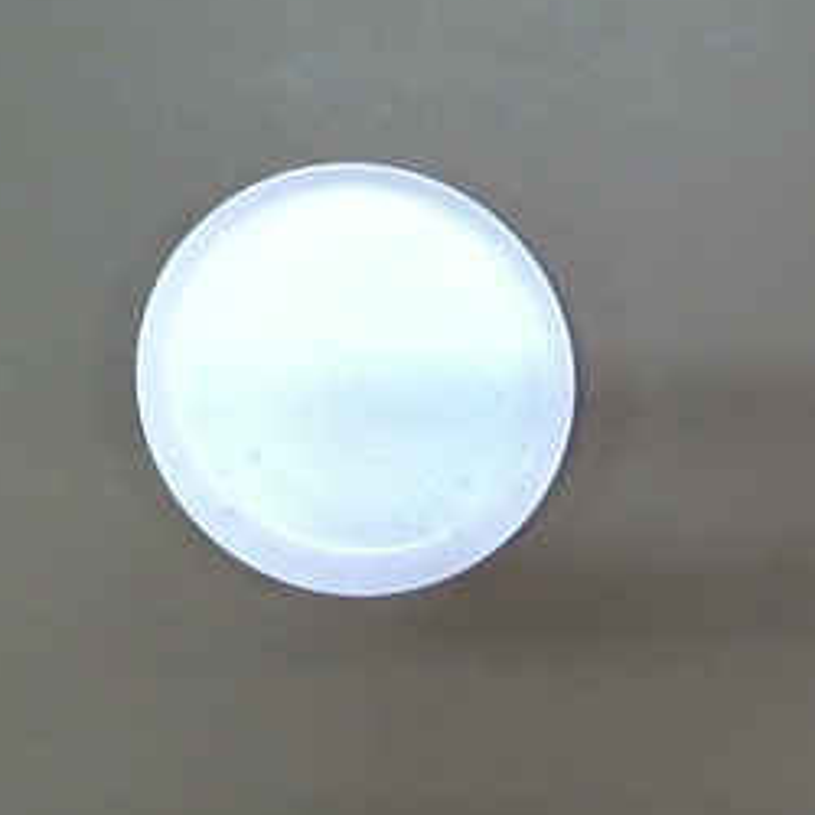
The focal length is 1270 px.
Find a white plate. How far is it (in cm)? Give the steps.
Pixel: (356, 366)
Opposite edges: (199, 224), (510, 535)
Size in the image = √((510 − 199)² + (535 − 224)²) = 440 px
Physical size ≈ 18.6 cm
Depth = focal length × physical size ÷ size in the image = 1270 × 18.6 ÷ 440 = 53.7 cm
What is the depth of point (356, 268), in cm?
53.8
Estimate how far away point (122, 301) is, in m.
0.55
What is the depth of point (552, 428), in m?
0.54
